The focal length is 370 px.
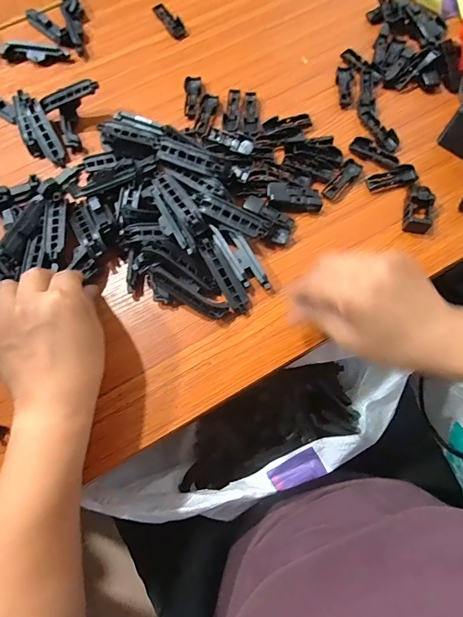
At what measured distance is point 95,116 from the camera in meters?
0.40

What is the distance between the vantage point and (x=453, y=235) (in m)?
0.35

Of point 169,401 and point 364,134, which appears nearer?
point 169,401

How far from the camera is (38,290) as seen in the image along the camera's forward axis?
0.27 meters

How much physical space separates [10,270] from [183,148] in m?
0.19

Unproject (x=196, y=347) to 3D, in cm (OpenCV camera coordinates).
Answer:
(-3.0, 3.4, 32.5)

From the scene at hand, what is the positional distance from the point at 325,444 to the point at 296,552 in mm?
92

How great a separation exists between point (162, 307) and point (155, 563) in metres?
0.32

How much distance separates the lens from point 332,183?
0.37m

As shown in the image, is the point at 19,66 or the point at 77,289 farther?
the point at 19,66

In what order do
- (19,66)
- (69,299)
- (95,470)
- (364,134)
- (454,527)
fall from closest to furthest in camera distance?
1. (454,527)
2. (69,299)
3. (95,470)
4. (364,134)
5. (19,66)

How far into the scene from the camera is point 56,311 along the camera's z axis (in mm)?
251

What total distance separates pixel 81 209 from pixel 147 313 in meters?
0.12

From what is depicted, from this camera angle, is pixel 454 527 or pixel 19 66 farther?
pixel 19 66

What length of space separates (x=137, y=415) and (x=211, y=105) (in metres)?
0.32

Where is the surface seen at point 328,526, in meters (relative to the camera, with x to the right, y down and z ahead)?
(0.078, 0.176, 0.302)

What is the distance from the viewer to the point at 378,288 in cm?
22.5

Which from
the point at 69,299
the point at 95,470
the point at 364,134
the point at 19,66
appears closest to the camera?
the point at 69,299

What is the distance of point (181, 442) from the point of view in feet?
1.49

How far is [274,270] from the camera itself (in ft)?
1.13

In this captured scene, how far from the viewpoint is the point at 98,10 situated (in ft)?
1.48

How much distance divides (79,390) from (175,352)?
8.9 cm

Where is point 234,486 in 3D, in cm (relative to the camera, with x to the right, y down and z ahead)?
(0.3, 17.0, 35.8)
